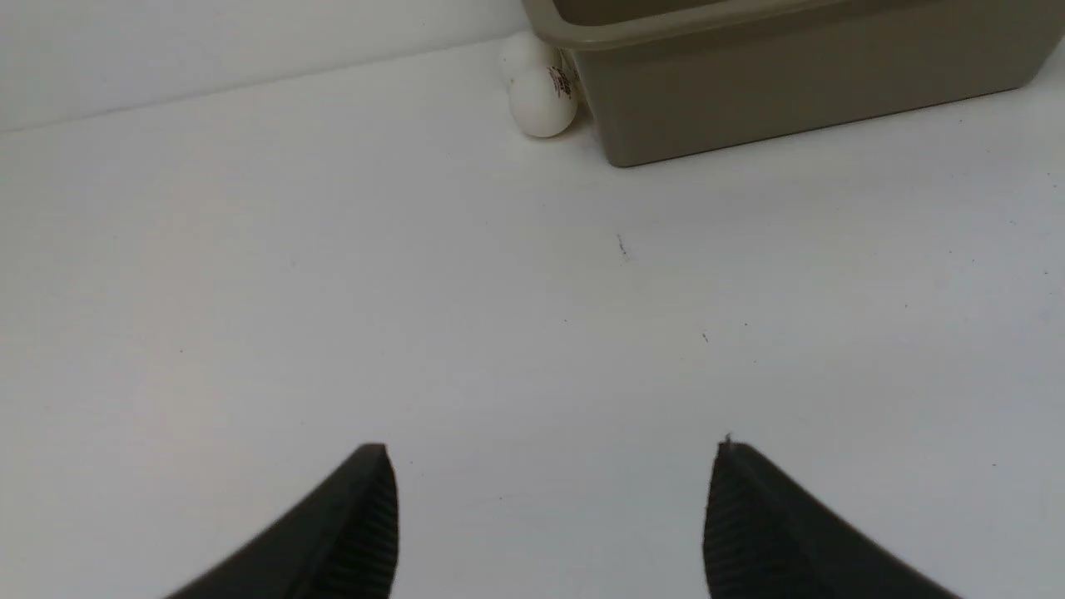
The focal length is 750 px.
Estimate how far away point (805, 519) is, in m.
0.091
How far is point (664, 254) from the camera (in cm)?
37.0
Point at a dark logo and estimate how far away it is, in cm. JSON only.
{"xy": [562, 82], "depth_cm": 44.1}
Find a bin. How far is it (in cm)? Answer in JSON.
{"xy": [790, 91], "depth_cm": 39.0}
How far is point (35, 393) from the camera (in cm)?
35.8
